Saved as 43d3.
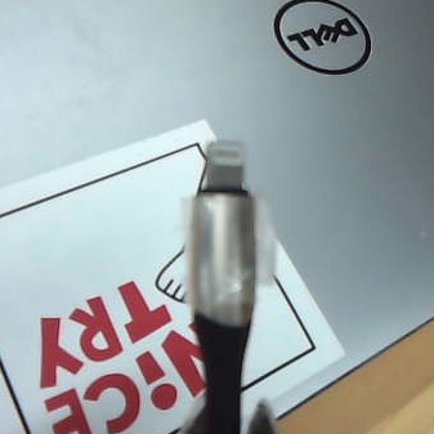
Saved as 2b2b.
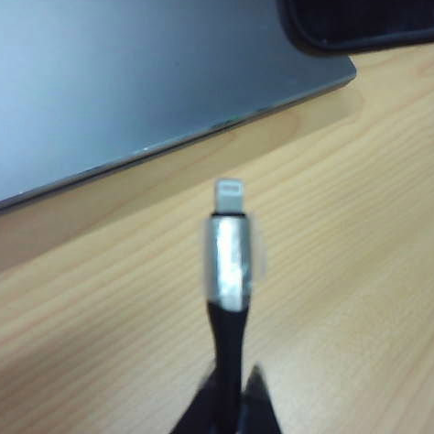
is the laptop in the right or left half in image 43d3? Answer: Right
